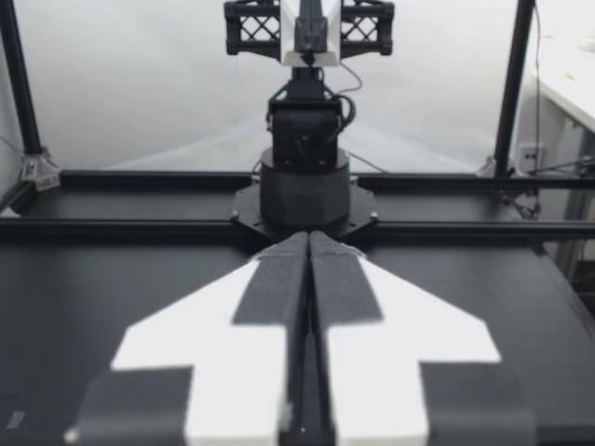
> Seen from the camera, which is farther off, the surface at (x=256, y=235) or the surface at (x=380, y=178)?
the surface at (x=380, y=178)
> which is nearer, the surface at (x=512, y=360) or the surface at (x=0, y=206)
the surface at (x=512, y=360)
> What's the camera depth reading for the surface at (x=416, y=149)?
106.9 centimeters
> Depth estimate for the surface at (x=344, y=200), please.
80.0 centimeters
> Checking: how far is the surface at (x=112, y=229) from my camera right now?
80.4 centimeters
